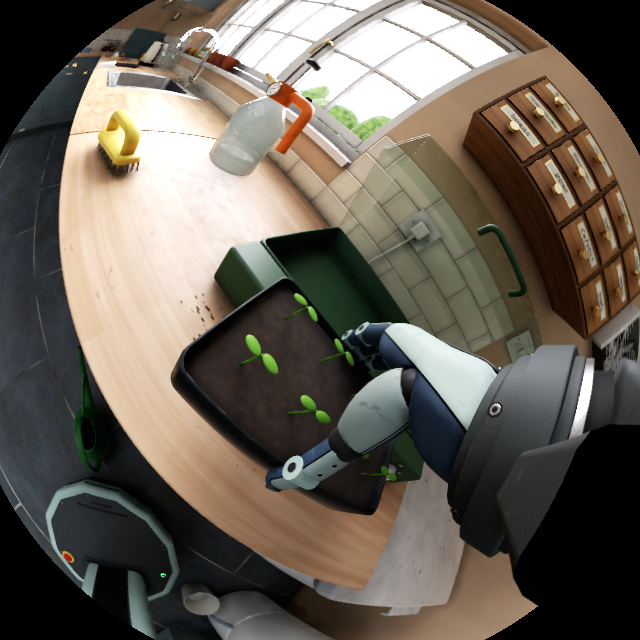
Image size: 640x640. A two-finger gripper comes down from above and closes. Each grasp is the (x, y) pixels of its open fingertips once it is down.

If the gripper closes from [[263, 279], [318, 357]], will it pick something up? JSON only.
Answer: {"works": false, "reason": "blocked"}

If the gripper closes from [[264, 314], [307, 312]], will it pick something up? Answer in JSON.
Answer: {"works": true}

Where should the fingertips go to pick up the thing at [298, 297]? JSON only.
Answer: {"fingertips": [[267, 320], [307, 315]]}

